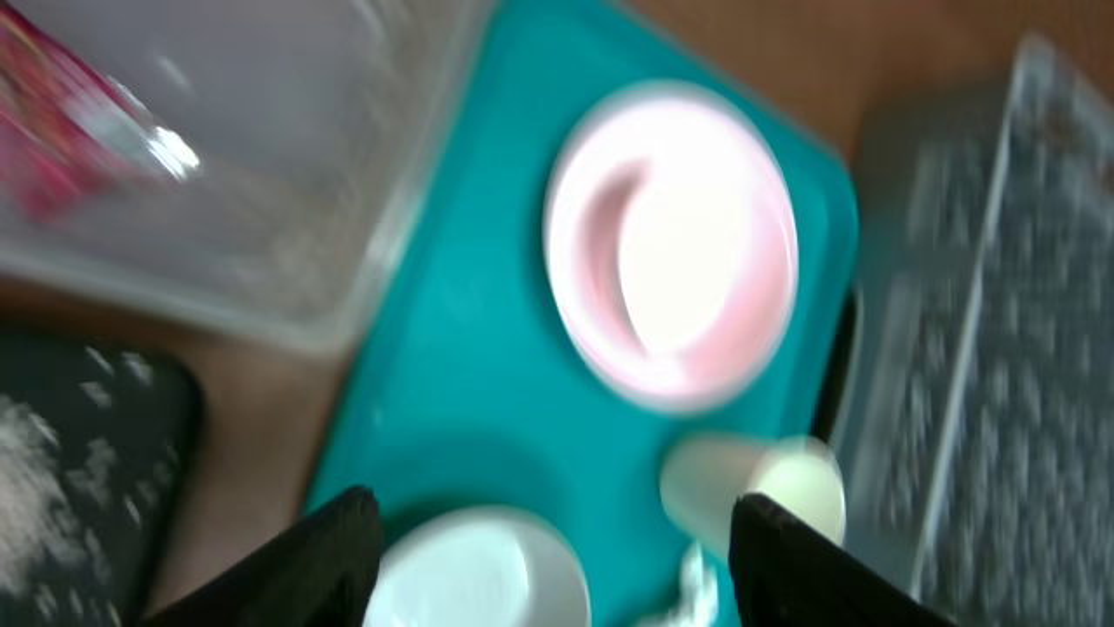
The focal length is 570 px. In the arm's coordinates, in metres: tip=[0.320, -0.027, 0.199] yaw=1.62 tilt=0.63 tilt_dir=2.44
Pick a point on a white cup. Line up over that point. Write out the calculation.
White cup: pixel (724, 467)
Spot straight below the gripper: (371, 379)
Gap right in the image ≈ 0.180 m
Gap up in the image ≈ -0.051 m
Image right, in the arm's axes = (cos(yaw), sin(yaw)) = (cos(1.62), sin(1.62)) = (-0.049, 0.999)
Image up, in the arm's axes = (-sin(yaw), cos(yaw)) = (-0.999, -0.049)
Move = gap right * image right + gap up * image up = 0.180 * (-0.049, 0.999) + (-0.051) * (-0.999, -0.049) = (0.042, 0.182) m
New position = tip + move = (0.320, -0.027) + (0.042, 0.182) = (0.362, 0.155) m
Length of the move = sqrt(0.042^2 + 0.182^2) = 0.187 m
Lined up before the move (within 0.02 m)? 0.187 >= 0.02, so no
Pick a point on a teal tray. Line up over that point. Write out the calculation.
Teal tray: pixel (481, 420)
Spot straight below the gripper: (371, 379)
Gap right in the image ≈ 0.058 m
Gap up in the image ≈ -0.026 m
Image right, in the arm's axes = (cos(yaw), sin(yaw)) = (cos(1.62), sin(1.62)) = (-0.049, 0.999)
Image up, in the arm's axes = (-sin(yaw), cos(yaw)) = (-0.999, -0.049)
Move = gap right * image right + gap up * image up = 0.058 * (-0.049, 0.999) + (-0.026) * (-0.999, -0.049) = (0.023, 0.059) m
New position = tip + move = (0.320, -0.027) + (0.023, 0.059) = (0.343, 0.032) m
Length of the move = sqrt(0.023^2 + 0.059^2) = 0.063 m
Lined up before the move (within 0.02 m)? 0.063 >= 0.02, so no
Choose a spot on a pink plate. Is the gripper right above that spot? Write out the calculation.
Pink plate: pixel (671, 229)
Spot straight below the gripper: (371, 379)
Gap right in the image ≈ 0.178 m
Gap up in the image ≈ 0.086 m
Image right, in the arm's axes = (cos(yaw), sin(yaw)) = (cos(1.62), sin(1.62)) = (-0.049, 0.999)
Image up, in the arm's axes = (-sin(yaw), cos(yaw)) = (-0.999, -0.049)
Move = gap right * image right + gap up * image up = 0.178 * (-0.049, 0.999) + 0.086 * (-0.999, -0.049) = (-0.095, 0.174) m
New position = tip + move = (0.320, -0.027) + (-0.095, 0.174) = (0.225, 0.147) m
Length of the move = sqrt((-0.095)^2 + 0.174^2) = 0.198 m
Lined up (within 0.02 m)? 0.198 >= 0.02, so no
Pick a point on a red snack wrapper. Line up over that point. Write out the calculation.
Red snack wrapper: pixel (82, 140)
Spot straight below the gripper: (371, 379)
Gap right in the image ≈ -0.115 m
Gap up in the image ≈ 0.103 m
Image right, in the arm's axes = (cos(yaw), sin(yaw)) = (cos(1.62), sin(1.62)) = (-0.049, 0.999)
Image up, in the arm's axes = (-sin(yaw), cos(yaw)) = (-0.999, -0.049)
Move = gap right * image right + gap up * image up = -0.115 * (-0.049, 0.999) + 0.103 * (-0.999, -0.049) = (-0.097, -0.120) m
New position = tip + move = (0.320, -0.027) + (-0.097, -0.120) = (0.223, -0.147) m
Length of the move = sqrt((-0.097)^2 + (-0.120)^2) = 0.154 m
Lined up before the move (within 0.02 m)? 0.154 >= 0.02, so no
